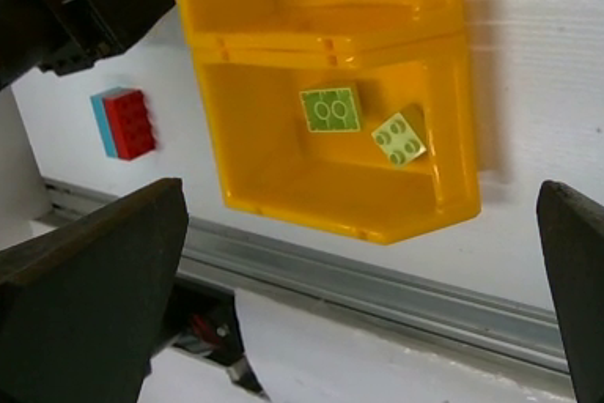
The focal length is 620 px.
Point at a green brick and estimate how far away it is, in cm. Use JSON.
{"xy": [329, 107], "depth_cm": 43.6}
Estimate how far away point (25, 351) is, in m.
0.08
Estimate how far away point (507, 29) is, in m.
0.37
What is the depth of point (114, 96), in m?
0.58
